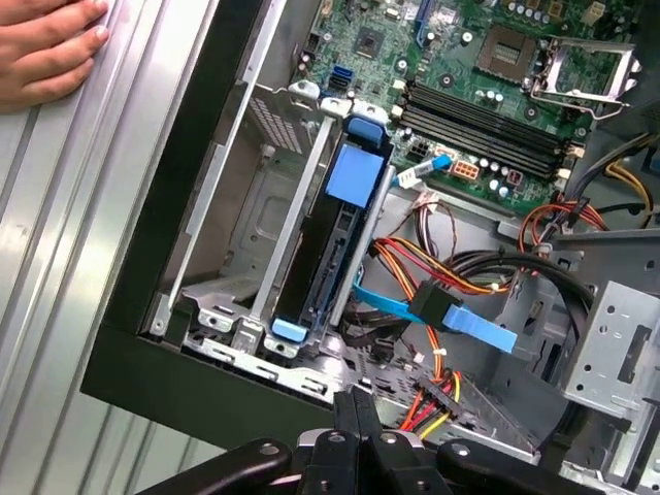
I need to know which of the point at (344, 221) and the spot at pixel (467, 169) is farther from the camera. The spot at pixel (467, 169) is the farther one.
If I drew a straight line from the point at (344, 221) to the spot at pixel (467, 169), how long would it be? Around 6.6 inches, point to point.
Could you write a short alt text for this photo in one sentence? A robot gripper's view into an open computer case, with a person's fingers resting nearby.
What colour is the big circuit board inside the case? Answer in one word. Green
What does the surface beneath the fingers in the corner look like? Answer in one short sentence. It is a silvery metallic surface with long parallel ridges and grooves.
